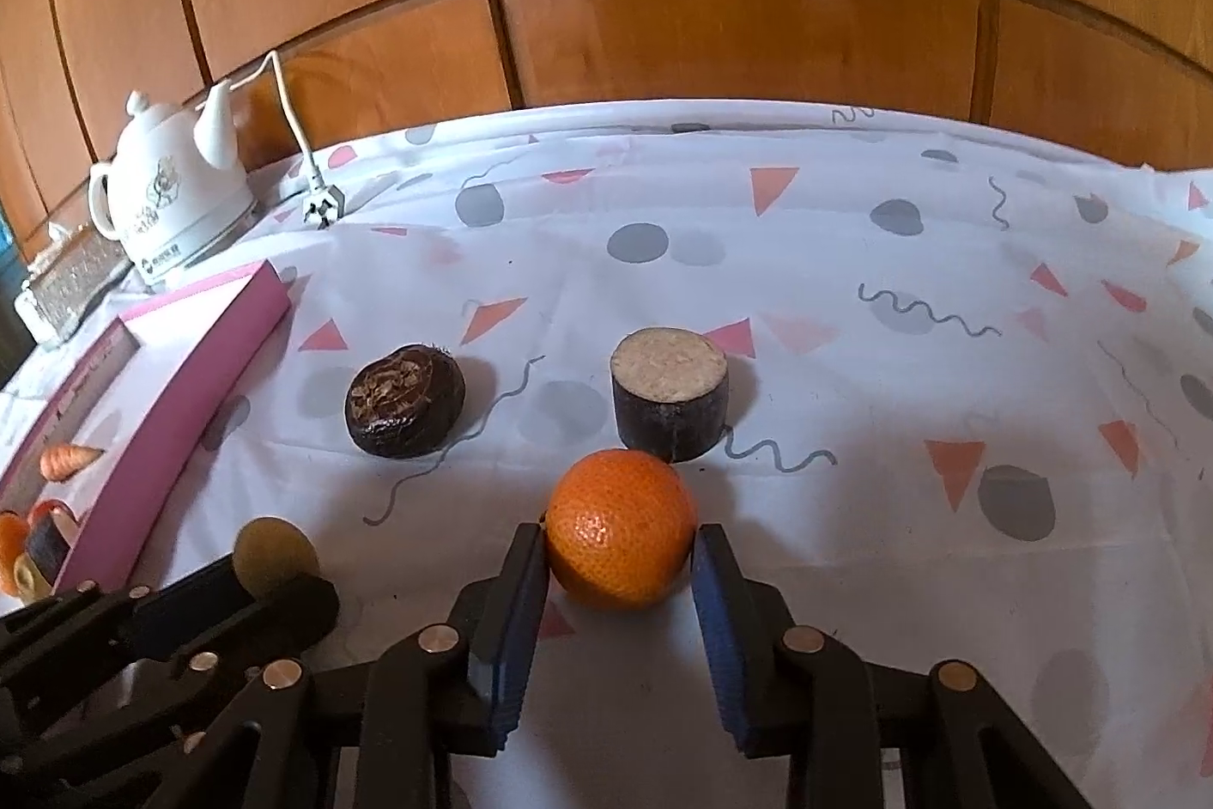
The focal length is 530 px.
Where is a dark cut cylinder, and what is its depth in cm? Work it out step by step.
Pixel: (670, 381)
Edges: (613, 395), (728, 395)
Apparent size = 728 − 613 = 115 px
True size ≈ 3.3 cm
Depth = focal length × true size / apparent size = 530 × 3.3 / 115 = 15.2 cm
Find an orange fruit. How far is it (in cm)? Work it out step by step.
Pixel: (622, 517)
Edges: (593, 604), (643, 452)
Apparent size = √((643 − 593)² + (604 − 452)²) = 160 px
True size ≈ 3.6 cm
Depth = focal length × true size / apparent size = 530 × 3.6 / 160 = 11.9 cm
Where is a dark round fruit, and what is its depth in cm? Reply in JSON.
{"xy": [403, 404], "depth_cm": 16.0}
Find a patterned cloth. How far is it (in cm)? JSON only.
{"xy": [1023, 440], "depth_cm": 14.2}
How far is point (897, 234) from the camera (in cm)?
23.4
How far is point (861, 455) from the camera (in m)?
0.150
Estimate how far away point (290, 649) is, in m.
0.102
